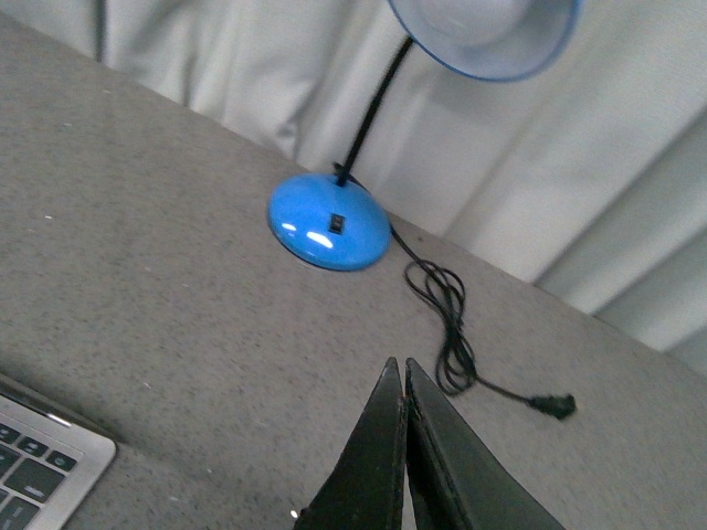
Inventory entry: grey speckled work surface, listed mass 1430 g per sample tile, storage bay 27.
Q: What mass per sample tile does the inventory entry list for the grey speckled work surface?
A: 1430 g
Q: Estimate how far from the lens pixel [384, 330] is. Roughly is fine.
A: 44 centimeters.
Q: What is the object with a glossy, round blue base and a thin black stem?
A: A desk lamp
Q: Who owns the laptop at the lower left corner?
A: I can't tell from the photo who owns it.
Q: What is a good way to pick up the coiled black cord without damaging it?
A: Lift the coil gently, without yanking
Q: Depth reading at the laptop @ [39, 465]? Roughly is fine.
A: 27 centimeters.
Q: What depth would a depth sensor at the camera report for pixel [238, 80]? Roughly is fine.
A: 50 centimeters.
